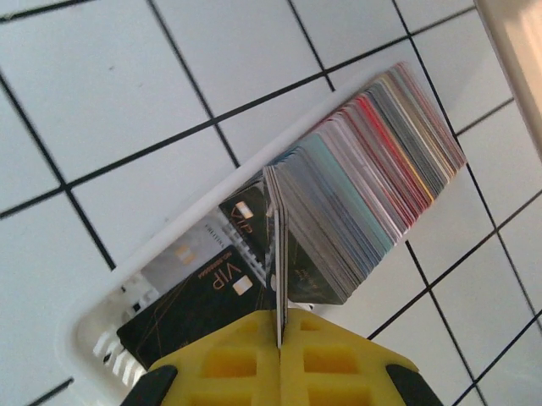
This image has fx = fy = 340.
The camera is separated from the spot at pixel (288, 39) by 25.3 cm.
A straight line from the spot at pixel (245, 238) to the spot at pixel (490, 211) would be 24.6 cm long.
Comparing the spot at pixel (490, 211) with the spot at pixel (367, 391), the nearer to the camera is the spot at pixel (367, 391).
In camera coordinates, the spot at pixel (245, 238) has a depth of 22.1 cm.
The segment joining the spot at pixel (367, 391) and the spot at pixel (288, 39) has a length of 25.3 cm.
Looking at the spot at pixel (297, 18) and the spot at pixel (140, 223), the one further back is the spot at pixel (297, 18).
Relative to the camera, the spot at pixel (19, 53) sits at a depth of 19.1 cm.
